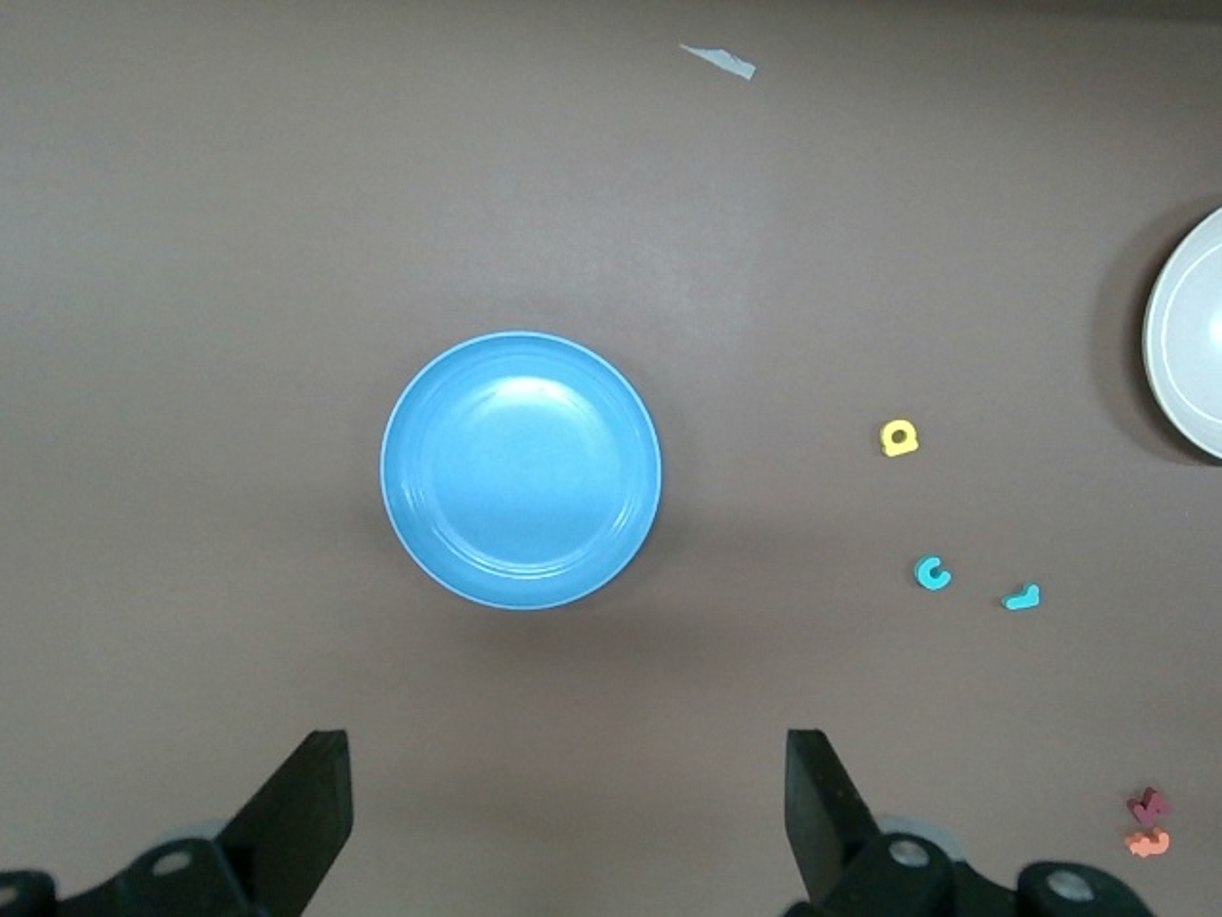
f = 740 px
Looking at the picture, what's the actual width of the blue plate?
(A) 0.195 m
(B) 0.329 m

(A)

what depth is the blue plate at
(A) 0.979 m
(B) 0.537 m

(B)

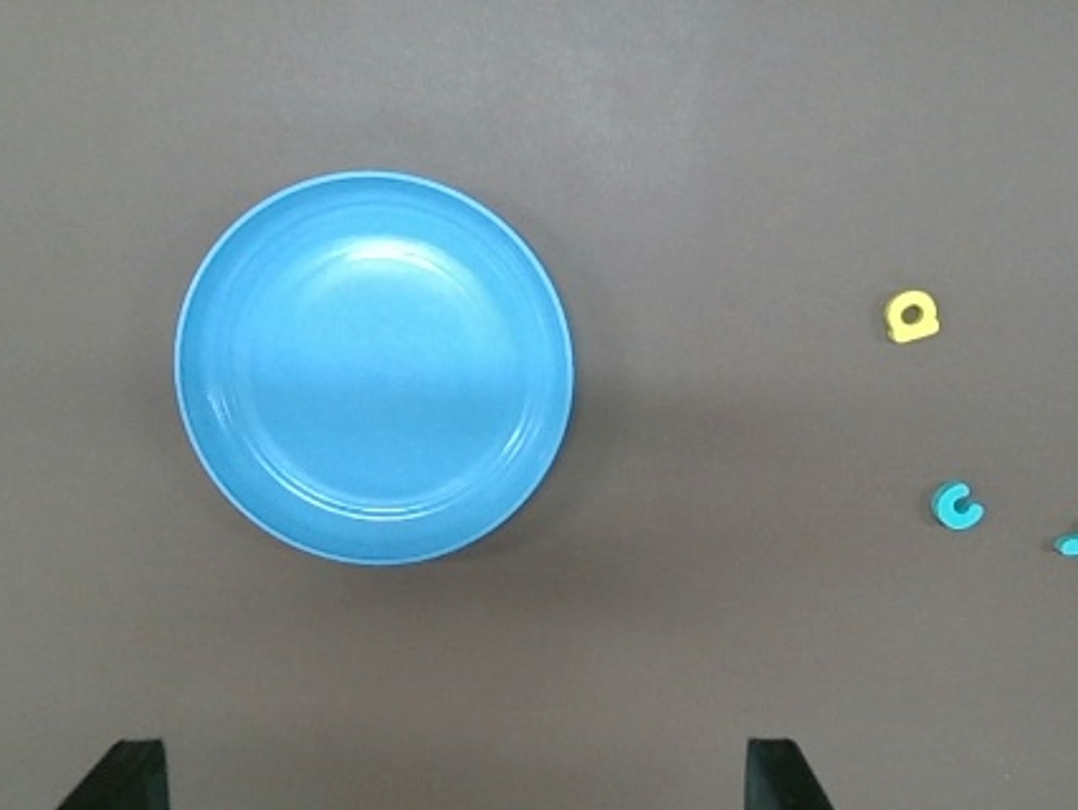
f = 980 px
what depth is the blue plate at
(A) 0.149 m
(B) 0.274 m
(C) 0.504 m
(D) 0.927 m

(C)

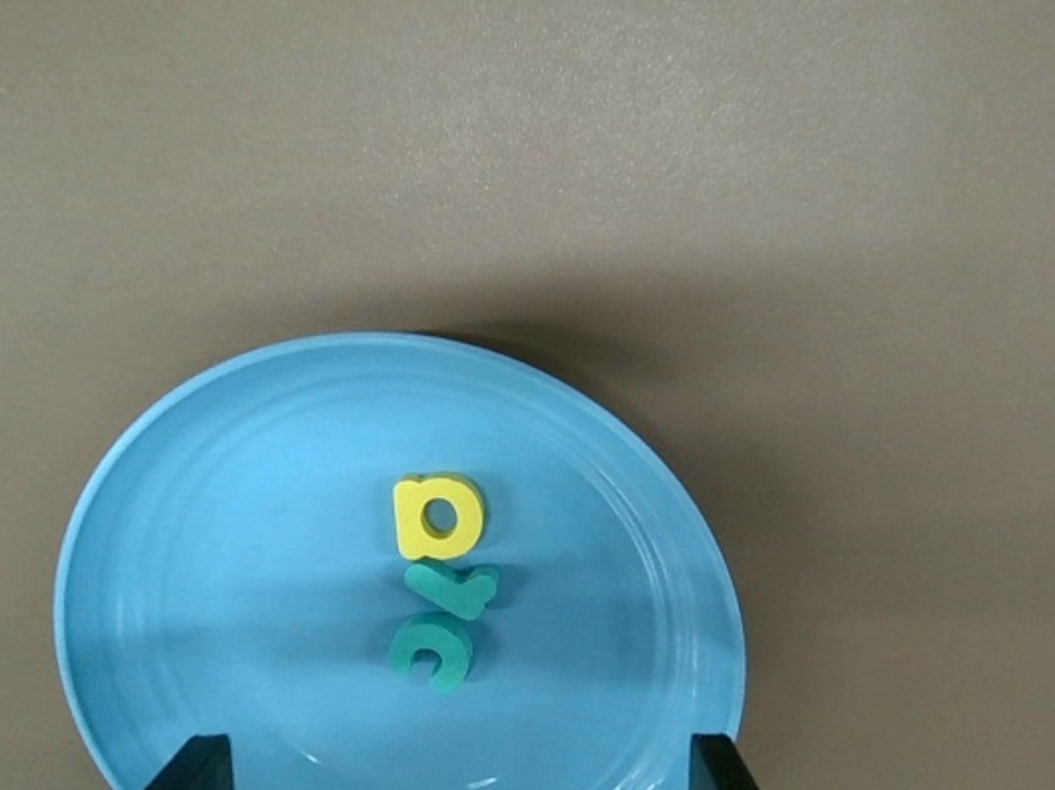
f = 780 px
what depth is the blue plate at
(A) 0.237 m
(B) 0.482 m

(A)

